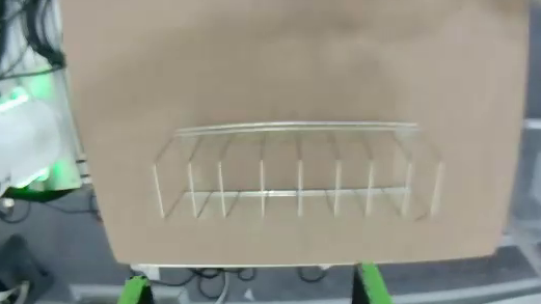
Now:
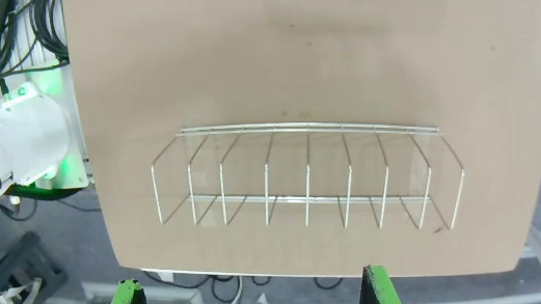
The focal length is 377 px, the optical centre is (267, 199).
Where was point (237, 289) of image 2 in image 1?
[223, 286]
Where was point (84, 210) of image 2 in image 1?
[69, 212]
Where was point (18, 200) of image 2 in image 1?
[12, 203]
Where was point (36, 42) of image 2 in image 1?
[28, 47]
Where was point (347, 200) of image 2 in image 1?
[335, 193]
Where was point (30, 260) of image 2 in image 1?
[17, 264]
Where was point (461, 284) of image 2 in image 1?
[443, 274]
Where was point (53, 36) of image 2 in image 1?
[44, 42]
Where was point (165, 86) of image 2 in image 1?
[161, 89]
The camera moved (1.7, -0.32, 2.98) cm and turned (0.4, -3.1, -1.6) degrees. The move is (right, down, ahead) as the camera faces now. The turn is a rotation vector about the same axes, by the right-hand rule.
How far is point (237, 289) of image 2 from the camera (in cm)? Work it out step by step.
In image 1: (223, 286)
Lens distortion: small
Without the rotation = (223, 286) rotated by (-0.4, 3.1, 1.6) degrees = (241, 287)
Shift in x = 241 − 237 = 4 px, too small to triangulate
Depth by eye ≈ 172.0 cm
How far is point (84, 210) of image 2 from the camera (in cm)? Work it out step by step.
In image 1: (69, 212)
Lens distortion: too large to triangulate
Depth by eye ≈ 173.6 cm
